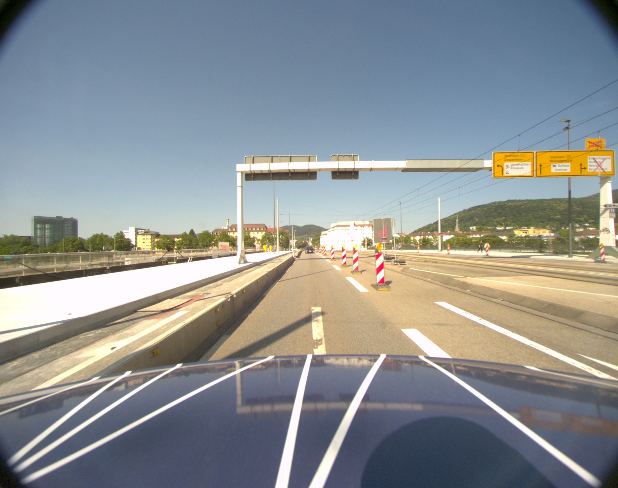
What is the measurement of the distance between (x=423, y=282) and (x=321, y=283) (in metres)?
4.09

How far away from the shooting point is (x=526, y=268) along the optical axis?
35.6ft

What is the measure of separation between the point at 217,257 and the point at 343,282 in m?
19.8

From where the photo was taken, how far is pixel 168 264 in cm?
1625

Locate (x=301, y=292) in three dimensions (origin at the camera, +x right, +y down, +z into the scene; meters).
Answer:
(-0.30, 1.62, 7.66)

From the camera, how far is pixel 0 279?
7.48m

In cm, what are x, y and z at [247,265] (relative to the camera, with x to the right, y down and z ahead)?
(-475, 144, 1651)

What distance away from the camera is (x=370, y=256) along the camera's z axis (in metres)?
24.9

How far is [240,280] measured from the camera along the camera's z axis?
10673 mm

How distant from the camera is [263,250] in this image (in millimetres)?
50407

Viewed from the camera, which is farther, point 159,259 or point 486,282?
point 159,259

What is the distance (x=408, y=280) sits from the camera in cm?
900

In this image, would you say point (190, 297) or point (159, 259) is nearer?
point (190, 297)

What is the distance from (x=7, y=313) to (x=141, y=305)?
2.61m

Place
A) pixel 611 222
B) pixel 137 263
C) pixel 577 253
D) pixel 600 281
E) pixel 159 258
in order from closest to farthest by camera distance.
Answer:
1. pixel 600 281
2. pixel 137 263
3. pixel 159 258
4. pixel 611 222
5. pixel 577 253

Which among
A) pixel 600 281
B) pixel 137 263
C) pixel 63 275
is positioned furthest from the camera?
pixel 137 263

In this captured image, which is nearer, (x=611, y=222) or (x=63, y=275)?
(x=63, y=275)

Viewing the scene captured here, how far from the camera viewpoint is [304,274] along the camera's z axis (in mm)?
11939

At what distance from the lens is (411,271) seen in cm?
1083

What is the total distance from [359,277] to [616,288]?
7724 mm

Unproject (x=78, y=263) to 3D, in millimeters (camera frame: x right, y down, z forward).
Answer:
(-10687, 788, 9996)

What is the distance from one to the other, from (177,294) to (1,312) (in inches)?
143

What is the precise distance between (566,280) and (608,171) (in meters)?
17.9
